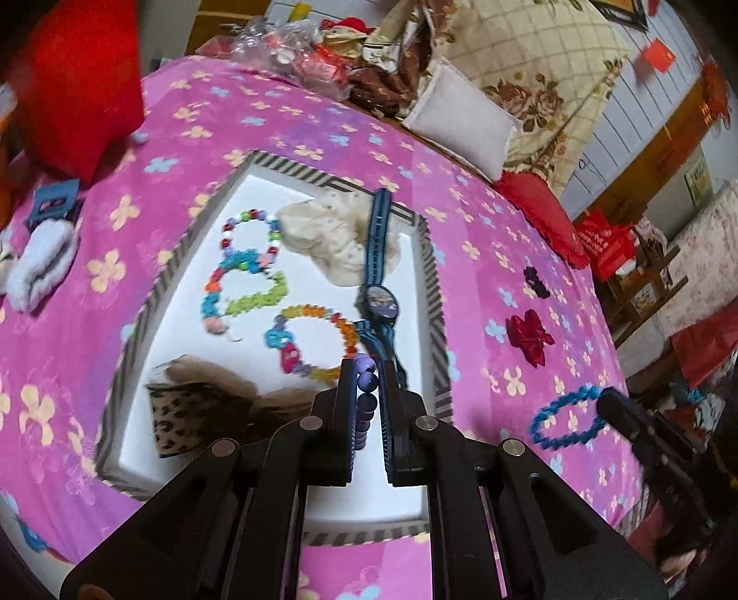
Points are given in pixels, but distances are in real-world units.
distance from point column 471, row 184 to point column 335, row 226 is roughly 545 mm
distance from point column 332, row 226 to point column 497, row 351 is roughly 248 mm
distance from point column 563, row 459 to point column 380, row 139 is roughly 673 mm
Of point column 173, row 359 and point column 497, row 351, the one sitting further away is point column 497, row 351.
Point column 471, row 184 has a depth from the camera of 649 mm.
